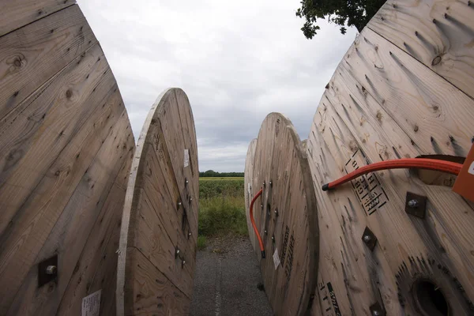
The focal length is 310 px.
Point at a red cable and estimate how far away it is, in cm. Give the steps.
Position in the image: (398, 166)
Opposite edges: (322, 186), (461, 164)
Span in pixels = √((461 - 322)² + (186 - 164)²) = 141 px
Real span ≈ 55.0 cm
Depth = focal length · real span / span in pixels = 310 · 55.0 / 141 = 120.9 cm
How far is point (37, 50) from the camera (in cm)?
136.3
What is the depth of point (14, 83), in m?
1.285
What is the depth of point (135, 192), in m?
1.437
